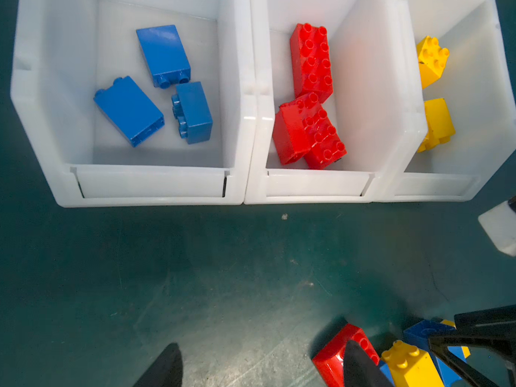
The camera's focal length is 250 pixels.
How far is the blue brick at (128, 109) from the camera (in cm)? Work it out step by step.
Real span ~ 3.2 cm
Opposite edges: (113, 123), (145, 95)
Span in pixels = sqrt((145 - 113)**2 + (123 - 95)**2) = 43 px
Distance from the camera = focal length * real span / span in pixels = 250 * 3.2 / 43 = 18.6 cm
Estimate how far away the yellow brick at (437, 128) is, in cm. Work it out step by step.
Real span ~ 4.9 cm
Opposite edges: (435, 146), (442, 98)
Span in pixels = sqrt((442 - 435)**2 + (146 - 98)**2) = 49 px
Distance from the camera = focal length * real span / span in pixels = 250 * 4.9 / 49 = 25.0 cm
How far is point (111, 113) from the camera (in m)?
0.188
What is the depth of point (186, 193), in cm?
17.7
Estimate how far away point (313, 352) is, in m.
0.219
